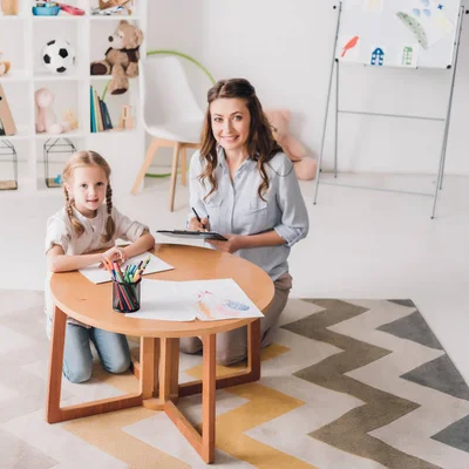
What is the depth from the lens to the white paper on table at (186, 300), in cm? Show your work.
Edges: (125, 315), (263, 315)
True span parallel to the image plane: about 34.3 cm
Apparent span = 263 - 125 = 138 px
Focal length: about 780 px
Distance from the camera = focal length * true span / apparent span = 780 * 34.3 / 138 = 193.9 cm
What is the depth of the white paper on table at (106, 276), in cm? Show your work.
Edges: (85, 277), (163, 260)
True span parallel to the image plane: about 22.1 cm
Apparent span = sqrt((163 - 85)^2 + (277 - 260)^2) = 80 px
Distance from the camera = focal length * true span / apparent span = 780 * 22.1 / 80 = 215.5 cm
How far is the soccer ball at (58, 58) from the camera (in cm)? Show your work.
Edges: (58, 39), (58, 73)
True span parallel to the image plane: about 18.0 cm
Apparent span = 73 - 39 = 34 px
Distance from the camera = focal length * true span / apparent span = 780 * 18.0 / 34 = 412.9 cm
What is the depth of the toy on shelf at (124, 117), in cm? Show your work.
Edges: (129, 105), (124, 130)
True span parallel to the image plane: about 14.2 cm
Apparent span = sqrt((129 - 124)^2 + (130 - 105)^2) = 25 px
Distance from the camera = focal length * true span / apparent span = 780 * 14.2 / 25 = 443.0 cm
